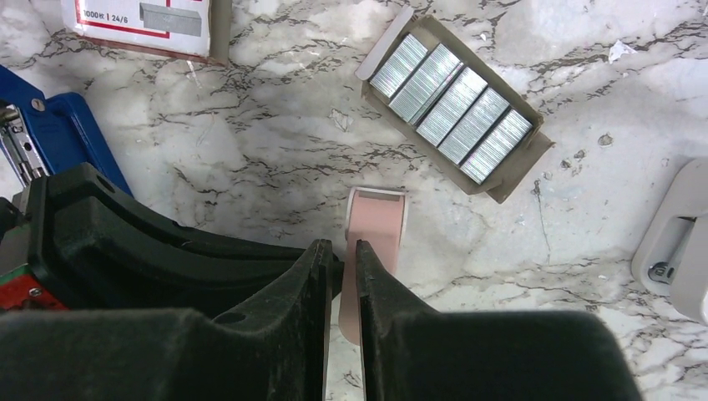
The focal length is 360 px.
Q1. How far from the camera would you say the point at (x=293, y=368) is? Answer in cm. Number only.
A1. 6.8

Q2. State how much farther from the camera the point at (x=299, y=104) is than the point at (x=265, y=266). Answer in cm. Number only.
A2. 2.6

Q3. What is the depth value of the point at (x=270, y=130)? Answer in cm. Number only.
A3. 17.9

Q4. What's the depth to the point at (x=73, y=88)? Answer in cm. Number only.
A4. 18.5

